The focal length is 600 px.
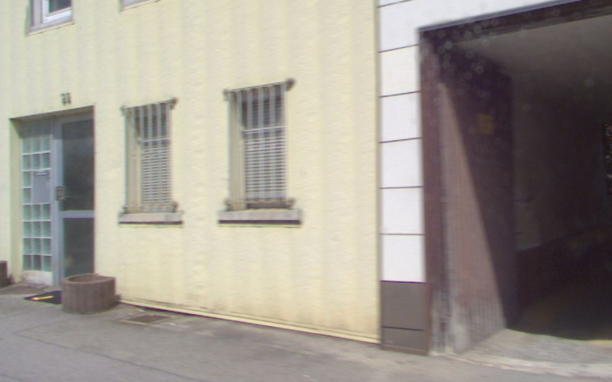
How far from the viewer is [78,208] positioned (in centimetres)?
892

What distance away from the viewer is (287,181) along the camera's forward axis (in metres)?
5.29

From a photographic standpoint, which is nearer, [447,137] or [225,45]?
[447,137]

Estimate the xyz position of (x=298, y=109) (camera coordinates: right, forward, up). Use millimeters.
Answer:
(-55, 5242, 681)

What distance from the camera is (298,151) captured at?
523 cm

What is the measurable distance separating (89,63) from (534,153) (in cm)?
512

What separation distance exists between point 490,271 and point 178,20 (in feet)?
12.6

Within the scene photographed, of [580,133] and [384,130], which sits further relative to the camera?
[580,133]

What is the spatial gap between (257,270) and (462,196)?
77.9 inches

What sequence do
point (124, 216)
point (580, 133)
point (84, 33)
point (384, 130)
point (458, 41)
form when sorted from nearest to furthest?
point (458, 41) → point (384, 130) → point (124, 216) → point (84, 33) → point (580, 133)

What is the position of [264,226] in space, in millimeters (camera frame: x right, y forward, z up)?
(-353, 5436, -300)

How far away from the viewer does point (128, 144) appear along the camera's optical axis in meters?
6.55

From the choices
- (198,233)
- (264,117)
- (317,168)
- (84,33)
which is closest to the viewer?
(317,168)

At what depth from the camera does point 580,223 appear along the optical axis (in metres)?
8.41

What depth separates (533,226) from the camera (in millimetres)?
6353

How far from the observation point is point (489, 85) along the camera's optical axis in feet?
16.7

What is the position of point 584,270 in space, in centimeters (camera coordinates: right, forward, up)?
(389, 809, -107)

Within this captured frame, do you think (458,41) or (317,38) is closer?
(458,41)

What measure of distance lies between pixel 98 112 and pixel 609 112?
24.2 feet

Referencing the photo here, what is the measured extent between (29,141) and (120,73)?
205 cm

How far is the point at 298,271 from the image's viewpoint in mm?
5185

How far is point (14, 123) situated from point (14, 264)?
5.58ft

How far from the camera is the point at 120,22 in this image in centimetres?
663
